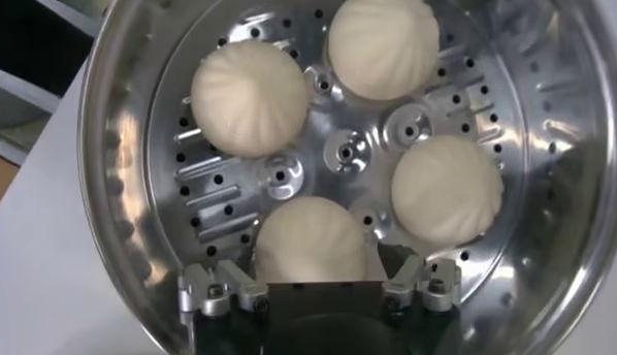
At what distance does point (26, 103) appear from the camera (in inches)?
35.47

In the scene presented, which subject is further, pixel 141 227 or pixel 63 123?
pixel 63 123

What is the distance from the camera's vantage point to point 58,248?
36.7cm

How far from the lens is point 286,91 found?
0.205m

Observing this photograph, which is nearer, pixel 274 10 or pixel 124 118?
pixel 124 118

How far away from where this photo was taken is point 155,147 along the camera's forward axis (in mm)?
230

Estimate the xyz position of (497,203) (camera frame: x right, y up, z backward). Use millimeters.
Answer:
(118, -16, -211)

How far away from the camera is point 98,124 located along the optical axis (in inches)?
6.82

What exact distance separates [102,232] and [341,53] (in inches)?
6.64

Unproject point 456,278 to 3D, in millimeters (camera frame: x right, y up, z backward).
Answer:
(71, -48, -162)

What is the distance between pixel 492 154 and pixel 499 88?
4.8cm

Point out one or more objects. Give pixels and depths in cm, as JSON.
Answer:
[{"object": "others", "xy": [249, 98], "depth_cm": 19.5}]

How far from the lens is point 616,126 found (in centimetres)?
18.8

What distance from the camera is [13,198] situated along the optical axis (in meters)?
0.364

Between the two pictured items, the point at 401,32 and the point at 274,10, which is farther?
the point at 274,10

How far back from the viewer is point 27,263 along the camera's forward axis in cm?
36.4

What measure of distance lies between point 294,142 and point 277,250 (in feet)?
0.248

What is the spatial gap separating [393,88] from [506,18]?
0.096m
